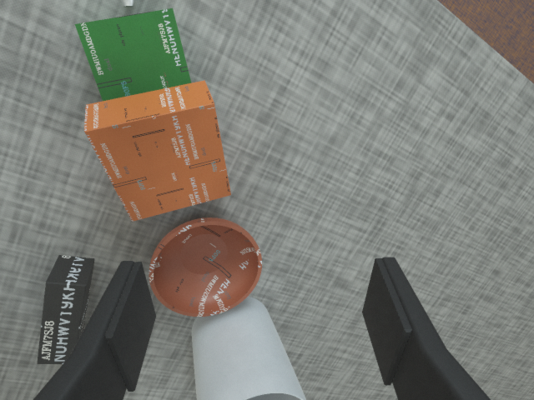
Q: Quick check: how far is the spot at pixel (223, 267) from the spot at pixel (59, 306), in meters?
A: about 0.133 m
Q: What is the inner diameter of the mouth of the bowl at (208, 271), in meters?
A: about 0.088 m
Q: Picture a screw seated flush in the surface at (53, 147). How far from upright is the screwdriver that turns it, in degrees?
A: about 0 degrees
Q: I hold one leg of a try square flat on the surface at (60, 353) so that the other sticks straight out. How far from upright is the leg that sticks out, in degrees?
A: about 0 degrees
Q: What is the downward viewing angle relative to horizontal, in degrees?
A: about 62 degrees
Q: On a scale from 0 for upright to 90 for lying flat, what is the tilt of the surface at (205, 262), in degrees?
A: about 90 degrees
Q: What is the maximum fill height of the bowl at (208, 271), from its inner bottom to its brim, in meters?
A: about 0.027 m
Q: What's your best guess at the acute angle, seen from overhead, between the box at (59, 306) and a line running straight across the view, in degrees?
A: about 73 degrees
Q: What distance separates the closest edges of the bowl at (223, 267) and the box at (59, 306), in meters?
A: about 0.044 m
